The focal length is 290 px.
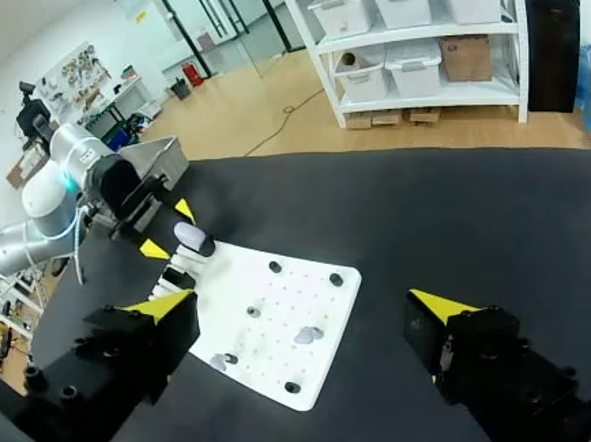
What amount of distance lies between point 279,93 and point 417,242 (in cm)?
259.3

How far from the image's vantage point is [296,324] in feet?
0.941

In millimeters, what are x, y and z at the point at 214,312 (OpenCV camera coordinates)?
(-101, 115, 338)

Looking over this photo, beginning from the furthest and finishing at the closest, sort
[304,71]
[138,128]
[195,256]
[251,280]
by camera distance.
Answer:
[138,128] > [304,71] > [195,256] > [251,280]

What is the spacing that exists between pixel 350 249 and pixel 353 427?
0.193 metres

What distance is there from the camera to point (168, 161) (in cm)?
57.6

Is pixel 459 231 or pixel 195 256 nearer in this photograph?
pixel 459 231

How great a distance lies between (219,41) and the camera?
140.31 inches

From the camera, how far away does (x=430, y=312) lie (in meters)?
0.086

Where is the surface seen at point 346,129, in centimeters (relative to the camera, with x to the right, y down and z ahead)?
(32.4, -58.2, 175.9)

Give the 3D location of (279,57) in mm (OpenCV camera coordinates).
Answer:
(-228, -2105, 3302)

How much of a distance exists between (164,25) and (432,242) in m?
5.111

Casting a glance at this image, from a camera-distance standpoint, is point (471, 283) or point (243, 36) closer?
point (471, 283)

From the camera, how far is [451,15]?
3.139ft

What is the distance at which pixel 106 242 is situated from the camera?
1.948 feet

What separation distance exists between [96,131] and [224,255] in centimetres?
437.0

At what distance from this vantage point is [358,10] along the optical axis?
1114 millimetres

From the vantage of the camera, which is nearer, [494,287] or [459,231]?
[494,287]

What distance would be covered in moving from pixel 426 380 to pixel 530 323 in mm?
108

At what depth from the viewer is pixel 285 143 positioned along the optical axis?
195.6 cm

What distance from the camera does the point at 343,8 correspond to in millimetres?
1133

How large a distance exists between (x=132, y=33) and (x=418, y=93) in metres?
5.038

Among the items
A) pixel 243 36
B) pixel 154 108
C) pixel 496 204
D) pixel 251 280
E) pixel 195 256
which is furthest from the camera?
pixel 154 108
